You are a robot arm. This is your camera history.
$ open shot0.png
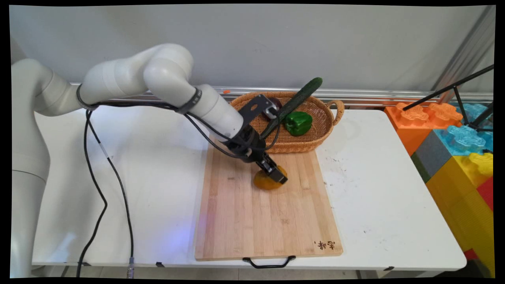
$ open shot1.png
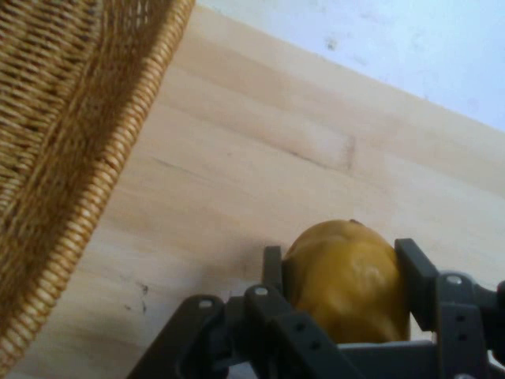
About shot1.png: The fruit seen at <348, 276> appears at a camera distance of 6.2 inches.
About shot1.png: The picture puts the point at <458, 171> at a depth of 11.7 inches.
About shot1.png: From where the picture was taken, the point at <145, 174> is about 9.6 inches away.
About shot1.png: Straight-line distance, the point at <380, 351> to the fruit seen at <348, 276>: 1.8 inches.
